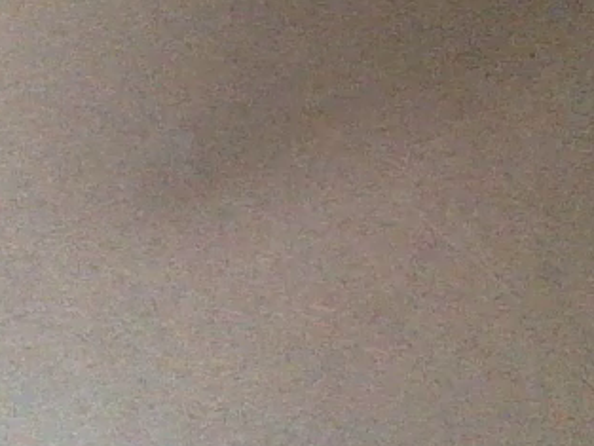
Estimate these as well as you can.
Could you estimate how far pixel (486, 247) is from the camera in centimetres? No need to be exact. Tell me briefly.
Its depth is about 11 cm.
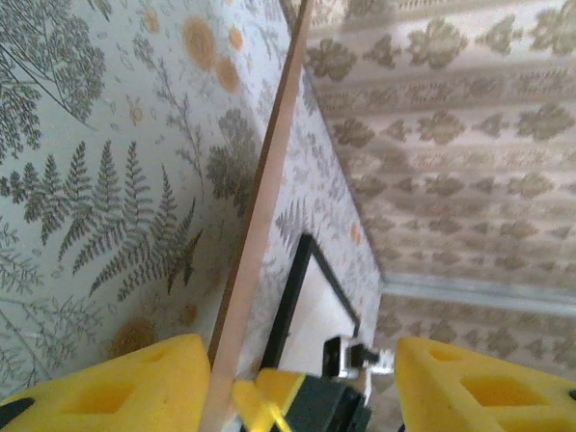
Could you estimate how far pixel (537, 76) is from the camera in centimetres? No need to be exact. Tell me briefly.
Its depth is about 45 cm.
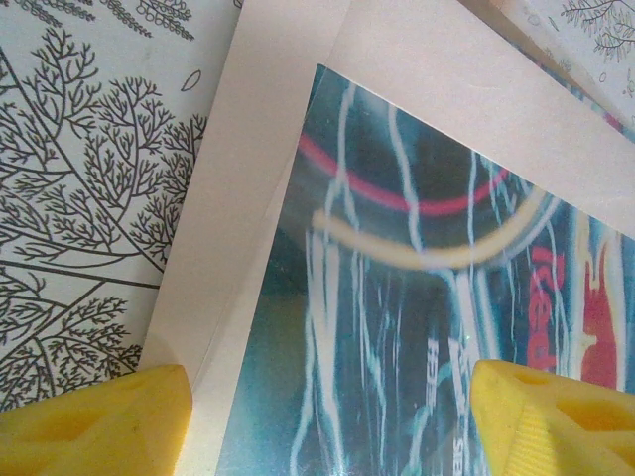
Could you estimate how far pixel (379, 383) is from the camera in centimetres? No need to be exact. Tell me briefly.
Its depth is about 12 cm.
